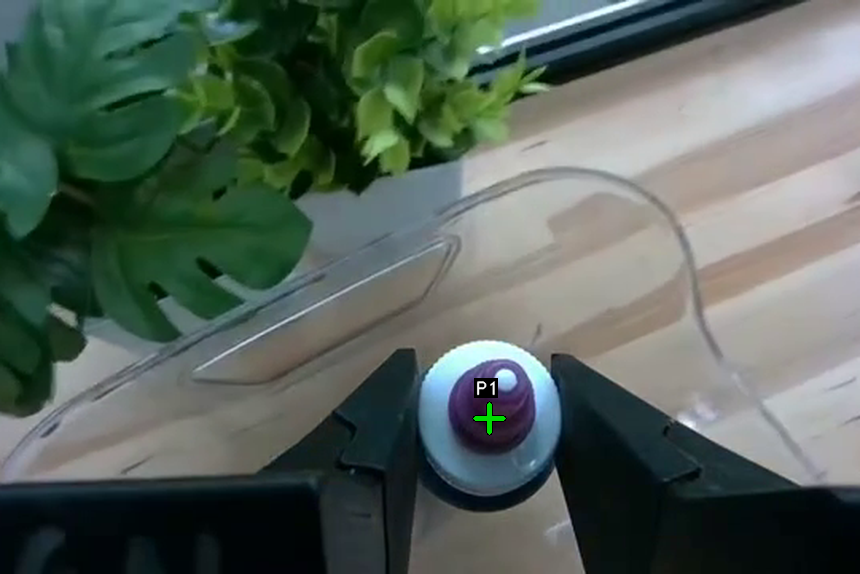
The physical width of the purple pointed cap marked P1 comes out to 15 mm.
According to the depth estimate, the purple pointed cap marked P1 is 82 mm from the camera.
